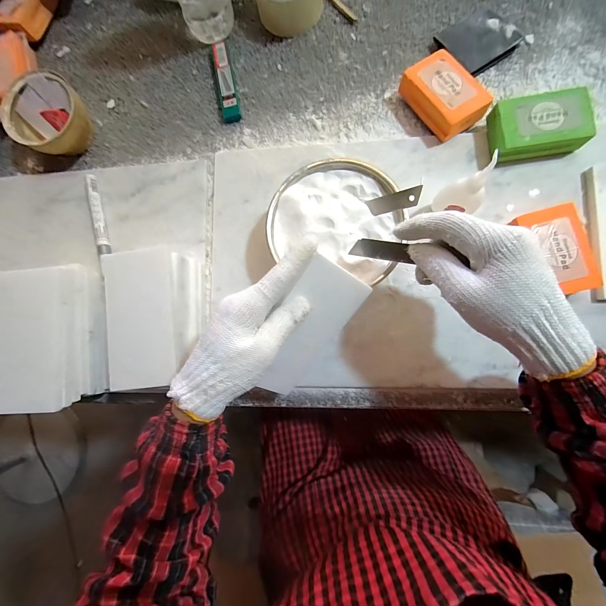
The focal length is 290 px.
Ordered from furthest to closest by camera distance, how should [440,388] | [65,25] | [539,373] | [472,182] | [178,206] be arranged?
[65,25]
[178,206]
[440,388]
[472,182]
[539,373]

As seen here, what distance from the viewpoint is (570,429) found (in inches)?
8.23

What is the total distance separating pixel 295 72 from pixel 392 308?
0.350 meters

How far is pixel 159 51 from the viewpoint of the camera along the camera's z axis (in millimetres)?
426

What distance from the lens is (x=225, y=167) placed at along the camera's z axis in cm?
39.1

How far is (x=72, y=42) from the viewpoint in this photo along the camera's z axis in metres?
0.442

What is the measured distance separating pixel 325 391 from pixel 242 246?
0.210 metres

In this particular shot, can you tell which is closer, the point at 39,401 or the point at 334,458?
the point at 39,401

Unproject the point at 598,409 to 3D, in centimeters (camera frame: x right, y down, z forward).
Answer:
(19.6, 7.0, 19.4)

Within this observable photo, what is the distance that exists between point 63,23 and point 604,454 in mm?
820

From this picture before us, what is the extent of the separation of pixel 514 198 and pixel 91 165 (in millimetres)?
564

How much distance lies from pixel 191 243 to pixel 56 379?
0.209 meters

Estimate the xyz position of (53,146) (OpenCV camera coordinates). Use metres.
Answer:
(-0.328, -0.206, 0.384)

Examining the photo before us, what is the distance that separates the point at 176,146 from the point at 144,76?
124 mm

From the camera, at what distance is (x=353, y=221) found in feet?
1.035

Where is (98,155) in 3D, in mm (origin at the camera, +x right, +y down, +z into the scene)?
(-293, -211, 419)

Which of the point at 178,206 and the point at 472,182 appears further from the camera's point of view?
the point at 178,206

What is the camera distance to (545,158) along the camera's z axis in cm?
34.7

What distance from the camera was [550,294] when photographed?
0.196 m

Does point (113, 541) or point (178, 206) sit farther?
point (178, 206)

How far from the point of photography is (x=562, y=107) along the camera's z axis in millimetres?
322

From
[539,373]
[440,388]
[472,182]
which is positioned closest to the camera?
[539,373]

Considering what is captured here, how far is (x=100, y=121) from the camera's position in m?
0.424
